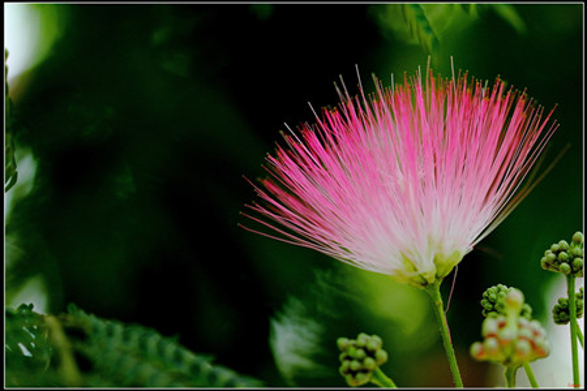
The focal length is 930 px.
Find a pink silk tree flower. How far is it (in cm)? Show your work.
Position in the image: (403, 173)
Endpoints: (247, 228), (557, 127)
Span in pixels = √((557 − 247)² + (228 − 127)²) = 326 px
Real span ≈ 4.8 cm
Depth = focal length × real span / span in pixels = 930 × 4.8 / 326 = 13.7 cm
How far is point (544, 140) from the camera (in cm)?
15.6
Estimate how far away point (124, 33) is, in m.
0.171
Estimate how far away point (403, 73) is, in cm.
16.0
